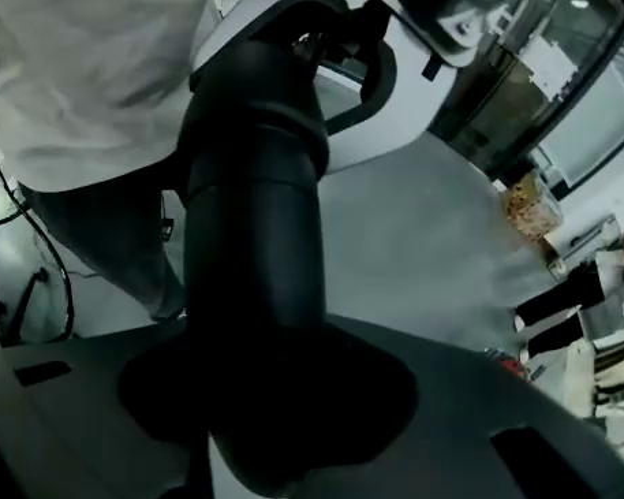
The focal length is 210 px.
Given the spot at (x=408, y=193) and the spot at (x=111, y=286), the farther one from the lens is the spot at (x=408, y=193).
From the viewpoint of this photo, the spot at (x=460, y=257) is 143 cm away.
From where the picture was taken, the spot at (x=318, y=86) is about 172 cm away.
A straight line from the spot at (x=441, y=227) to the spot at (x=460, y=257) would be 26 cm long.
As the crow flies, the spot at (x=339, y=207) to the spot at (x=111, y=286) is 127 cm.
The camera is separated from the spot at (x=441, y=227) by 148 cm.
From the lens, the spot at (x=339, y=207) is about 123 cm away.
